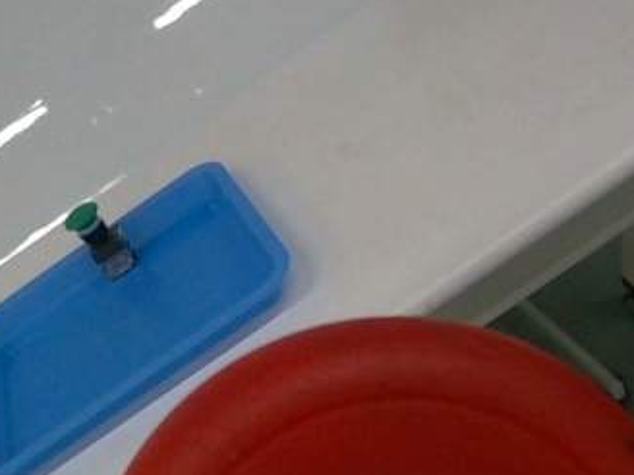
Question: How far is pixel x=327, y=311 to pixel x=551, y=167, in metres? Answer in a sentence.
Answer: Taking depth into account, pixel x=327, y=311 and pixel x=551, y=167 are 0.192 meters apart.

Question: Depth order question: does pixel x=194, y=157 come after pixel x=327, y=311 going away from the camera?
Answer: yes

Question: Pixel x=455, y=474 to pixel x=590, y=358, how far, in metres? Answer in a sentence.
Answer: The vector from pixel x=455, y=474 to pixel x=590, y=358 has a length of 1.294 meters.

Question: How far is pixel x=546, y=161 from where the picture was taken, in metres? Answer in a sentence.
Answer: Pixel x=546, y=161 is at a depth of 0.587 meters.

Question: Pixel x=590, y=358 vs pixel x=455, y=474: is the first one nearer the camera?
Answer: no

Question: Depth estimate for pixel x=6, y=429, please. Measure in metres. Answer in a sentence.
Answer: Measured from the camera, pixel x=6, y=429 is 0.638 meters away.

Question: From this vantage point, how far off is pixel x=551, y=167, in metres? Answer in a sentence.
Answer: The distance between the lens and pixel x=551, y=167 is 0.580 meters.

